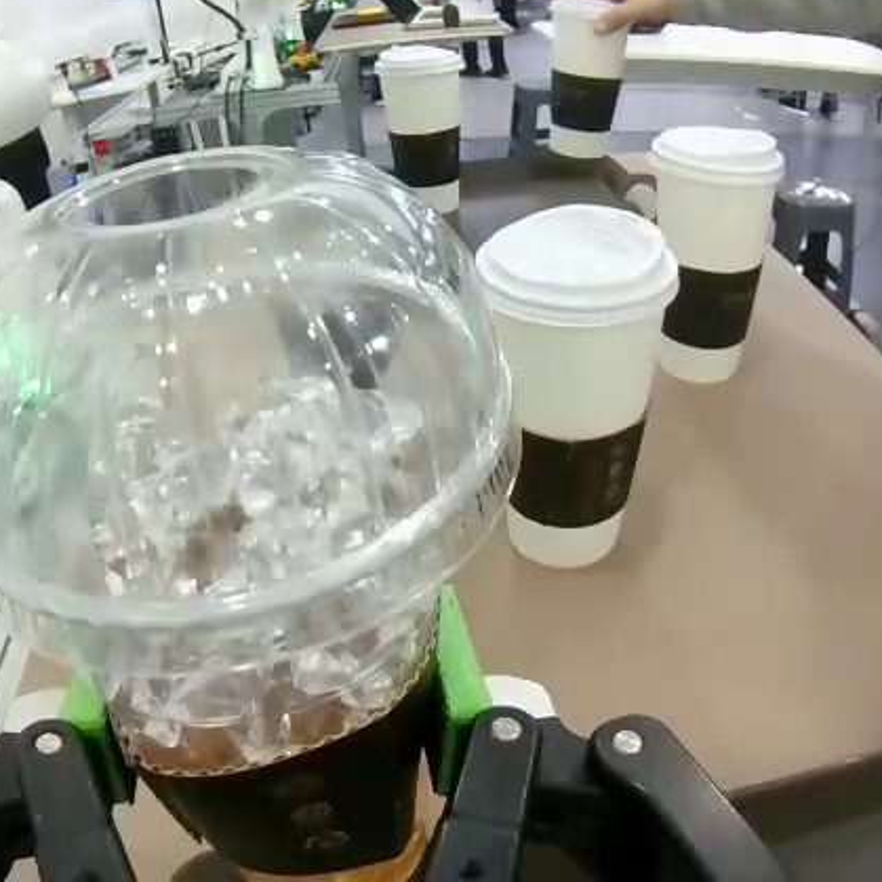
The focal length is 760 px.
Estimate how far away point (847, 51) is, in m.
1.775
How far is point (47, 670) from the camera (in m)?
0.356
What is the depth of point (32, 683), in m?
0.349
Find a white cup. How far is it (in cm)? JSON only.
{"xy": [422, 76], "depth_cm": 69.4}
